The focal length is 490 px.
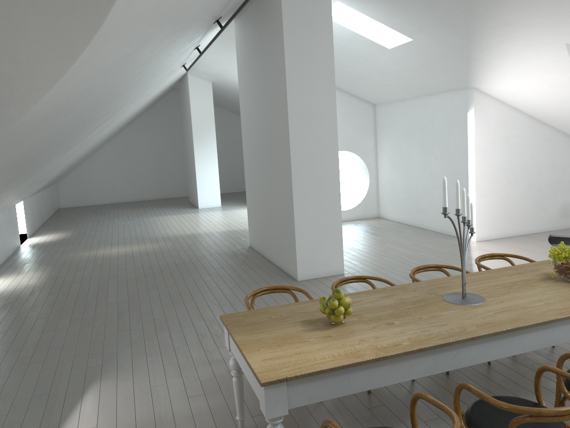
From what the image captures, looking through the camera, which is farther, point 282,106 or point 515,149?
point 515,149

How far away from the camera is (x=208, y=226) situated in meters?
11.8

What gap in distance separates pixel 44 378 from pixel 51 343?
870 millimetres

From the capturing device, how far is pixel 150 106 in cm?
1775

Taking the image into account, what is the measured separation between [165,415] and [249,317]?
3.58 ft

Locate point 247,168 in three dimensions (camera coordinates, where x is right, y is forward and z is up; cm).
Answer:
(-67, 886, 55)

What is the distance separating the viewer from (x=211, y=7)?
5.04m

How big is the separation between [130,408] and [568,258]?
3.40 meters

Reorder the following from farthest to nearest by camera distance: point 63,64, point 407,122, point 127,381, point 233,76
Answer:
point 233,76
point 407,122
point 127,381
point 63,64

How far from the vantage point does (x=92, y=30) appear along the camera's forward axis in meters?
2.45

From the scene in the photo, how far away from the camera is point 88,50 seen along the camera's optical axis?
270 cm

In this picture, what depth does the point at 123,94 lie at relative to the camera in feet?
21.0

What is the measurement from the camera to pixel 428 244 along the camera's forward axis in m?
8.52

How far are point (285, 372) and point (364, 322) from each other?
0.77m

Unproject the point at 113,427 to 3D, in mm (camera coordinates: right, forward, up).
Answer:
(-1202, 3466, -1604)

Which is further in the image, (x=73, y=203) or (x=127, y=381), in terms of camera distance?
(x=73, y=203)

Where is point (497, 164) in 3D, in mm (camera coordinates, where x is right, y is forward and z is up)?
(3666, 8496, 603)

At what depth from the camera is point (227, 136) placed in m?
19.4

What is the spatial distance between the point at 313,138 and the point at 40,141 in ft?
11.1

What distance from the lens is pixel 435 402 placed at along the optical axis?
7.39ft

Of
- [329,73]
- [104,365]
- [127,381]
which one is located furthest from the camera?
[329,73]

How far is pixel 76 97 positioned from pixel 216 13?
2650mm
